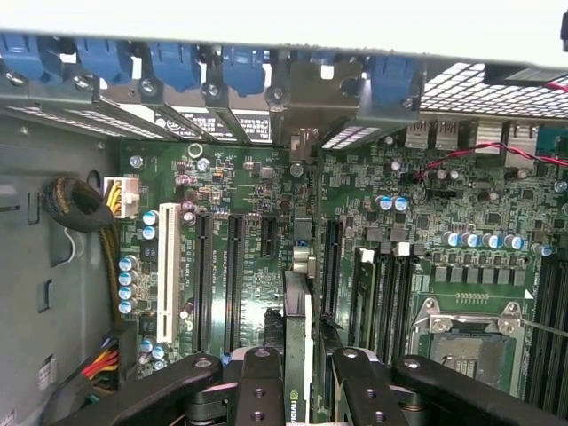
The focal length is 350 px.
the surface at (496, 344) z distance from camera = 0.231 m
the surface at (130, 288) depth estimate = 0.218 m
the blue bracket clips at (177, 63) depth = 0.095 m
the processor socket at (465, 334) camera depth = 0.229 m
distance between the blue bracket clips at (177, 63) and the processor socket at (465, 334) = 0.234 m
